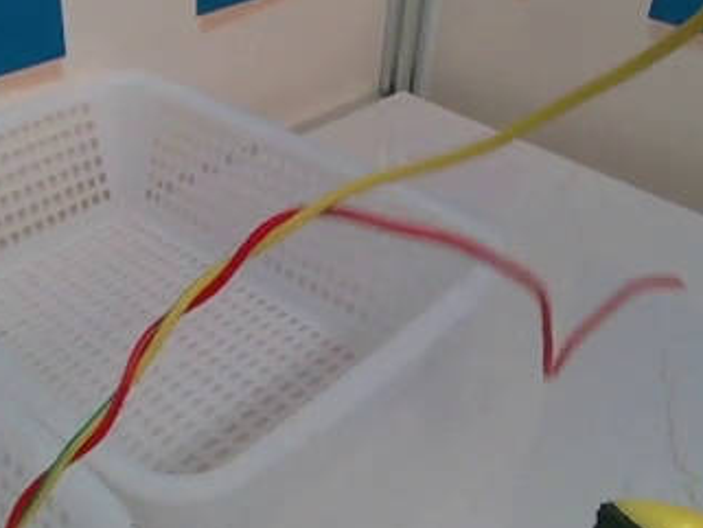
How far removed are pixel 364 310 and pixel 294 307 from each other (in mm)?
51

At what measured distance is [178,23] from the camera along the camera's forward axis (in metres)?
0.67

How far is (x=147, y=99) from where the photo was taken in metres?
0.62

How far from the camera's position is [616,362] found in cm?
57.6

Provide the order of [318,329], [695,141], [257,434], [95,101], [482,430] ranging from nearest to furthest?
[257,434]
[482,430]
[318,329]
[95,101]
[695,141]

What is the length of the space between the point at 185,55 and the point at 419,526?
42.0 cm

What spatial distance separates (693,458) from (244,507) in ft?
0.85

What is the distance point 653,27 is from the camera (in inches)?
29.28

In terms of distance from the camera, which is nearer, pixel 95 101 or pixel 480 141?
pixel 95 101

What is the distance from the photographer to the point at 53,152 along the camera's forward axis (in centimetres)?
60.1

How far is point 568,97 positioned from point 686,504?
41.3cm

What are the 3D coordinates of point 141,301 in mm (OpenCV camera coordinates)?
(-141, 25, 568)

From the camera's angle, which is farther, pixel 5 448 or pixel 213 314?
pixel 213 314

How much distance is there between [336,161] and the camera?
549 millimetres

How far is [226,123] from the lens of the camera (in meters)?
0.59

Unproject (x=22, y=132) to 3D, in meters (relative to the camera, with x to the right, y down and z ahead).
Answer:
(-0.229, -0.091, 0.577)

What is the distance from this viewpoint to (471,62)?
2.874 feet

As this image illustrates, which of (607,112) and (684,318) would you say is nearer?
(684,318)

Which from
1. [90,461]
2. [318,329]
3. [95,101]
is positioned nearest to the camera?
[90,461]

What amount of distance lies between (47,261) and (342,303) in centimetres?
21.4

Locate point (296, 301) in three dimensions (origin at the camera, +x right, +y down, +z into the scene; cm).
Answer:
(-3.8, 2.5, 57.8)

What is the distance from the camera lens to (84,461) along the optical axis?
0.34m

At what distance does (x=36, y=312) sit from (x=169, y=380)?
4.40 inches
